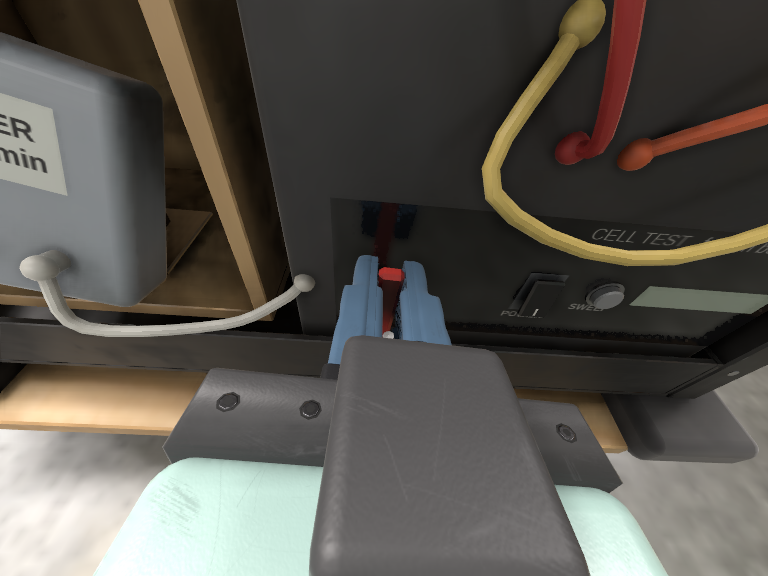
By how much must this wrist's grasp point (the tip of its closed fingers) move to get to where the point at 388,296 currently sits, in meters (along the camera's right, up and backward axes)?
(0.001, -0.008, 0.015)

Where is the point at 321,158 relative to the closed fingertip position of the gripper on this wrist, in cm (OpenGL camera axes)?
(-3.1, 5.7, 2.2)

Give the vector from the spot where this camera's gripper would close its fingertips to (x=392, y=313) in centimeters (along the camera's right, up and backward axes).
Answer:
(0.3, -1.8, 0.5)

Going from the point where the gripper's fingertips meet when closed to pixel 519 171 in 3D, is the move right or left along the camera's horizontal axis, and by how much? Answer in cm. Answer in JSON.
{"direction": "right", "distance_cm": 6.3}

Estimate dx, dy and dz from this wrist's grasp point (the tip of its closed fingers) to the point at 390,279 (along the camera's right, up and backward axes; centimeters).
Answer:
(0.1, 0.0, 2.4)

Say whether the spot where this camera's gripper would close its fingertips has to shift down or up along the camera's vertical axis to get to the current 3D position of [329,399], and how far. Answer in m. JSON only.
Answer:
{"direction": "down", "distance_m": 0.030}

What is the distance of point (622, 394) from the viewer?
295 millimetres

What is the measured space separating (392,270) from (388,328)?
4.1cm

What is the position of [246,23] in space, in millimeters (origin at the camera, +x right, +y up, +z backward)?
(-48, 93, -103)

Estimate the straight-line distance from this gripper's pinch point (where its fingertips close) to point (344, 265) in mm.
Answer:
39

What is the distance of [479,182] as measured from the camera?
0.473 feet

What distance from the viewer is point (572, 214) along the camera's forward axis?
0.157m

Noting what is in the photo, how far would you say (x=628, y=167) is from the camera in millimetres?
133

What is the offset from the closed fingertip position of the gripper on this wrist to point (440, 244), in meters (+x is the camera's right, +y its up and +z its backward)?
(0.032, 0.022, -0.014)

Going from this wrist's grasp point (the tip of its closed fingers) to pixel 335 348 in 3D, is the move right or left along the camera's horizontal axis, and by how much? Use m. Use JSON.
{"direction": "left", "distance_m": 0.017}

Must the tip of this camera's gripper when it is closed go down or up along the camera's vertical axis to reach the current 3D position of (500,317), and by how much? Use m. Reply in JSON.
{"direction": "down", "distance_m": 0.027}

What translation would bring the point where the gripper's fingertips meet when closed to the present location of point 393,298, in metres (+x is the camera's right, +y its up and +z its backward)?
(0.003, -0.009, 0.014)

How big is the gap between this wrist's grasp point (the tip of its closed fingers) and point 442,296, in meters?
0.063
